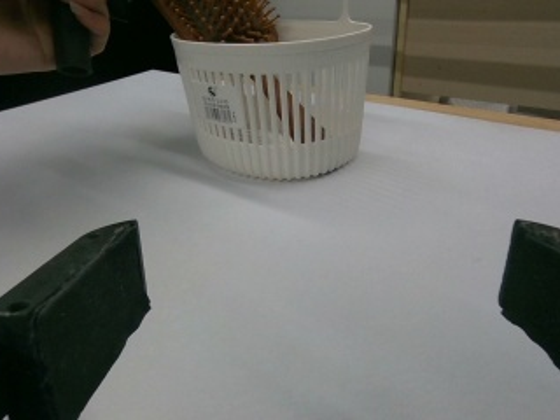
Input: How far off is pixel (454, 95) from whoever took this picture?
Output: about 53.4 in
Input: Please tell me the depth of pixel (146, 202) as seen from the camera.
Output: about 11.3 in
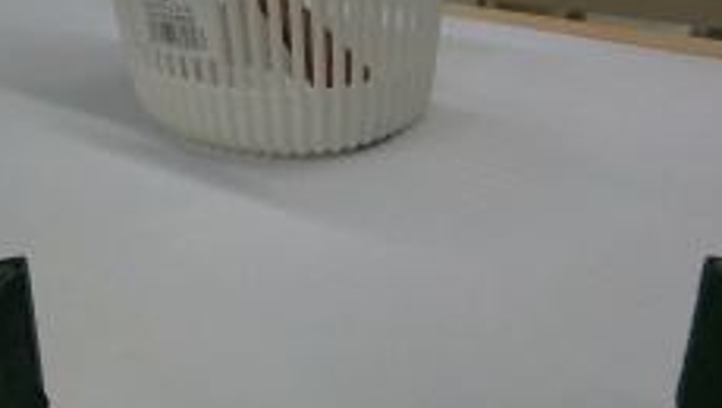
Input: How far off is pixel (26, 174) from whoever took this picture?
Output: about 11.1 in
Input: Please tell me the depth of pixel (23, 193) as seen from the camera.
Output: about 10.6 in
